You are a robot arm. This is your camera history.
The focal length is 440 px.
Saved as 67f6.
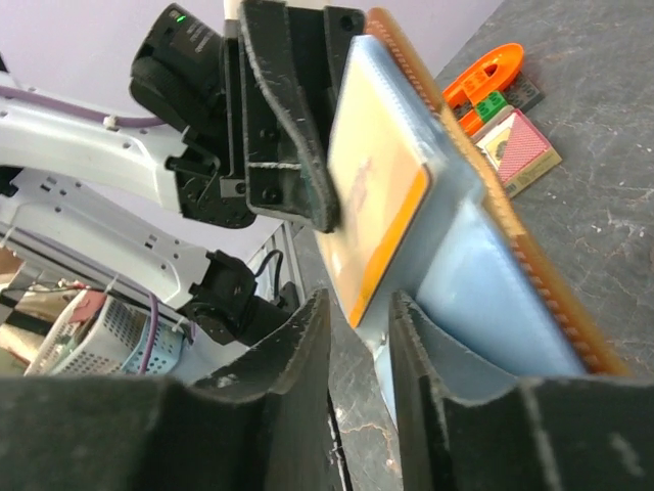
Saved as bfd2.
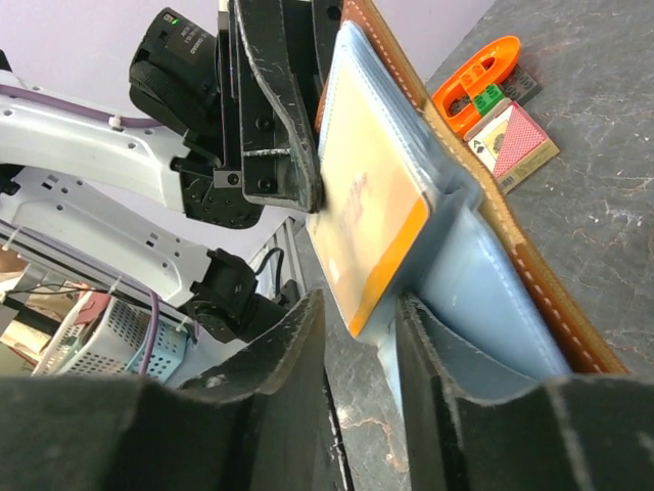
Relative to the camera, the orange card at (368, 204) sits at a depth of 5 inches.
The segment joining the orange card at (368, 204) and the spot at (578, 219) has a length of 11 inches.
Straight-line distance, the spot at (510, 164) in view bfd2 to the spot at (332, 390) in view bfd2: 11 inches.
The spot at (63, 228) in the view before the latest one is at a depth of 17 inches.
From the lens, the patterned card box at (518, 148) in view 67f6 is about 16 inches away.
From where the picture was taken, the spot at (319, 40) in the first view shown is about 9 inches away.
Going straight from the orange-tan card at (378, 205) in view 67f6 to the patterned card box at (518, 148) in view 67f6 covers 13 inches.
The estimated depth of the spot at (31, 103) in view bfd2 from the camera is 14 inches.
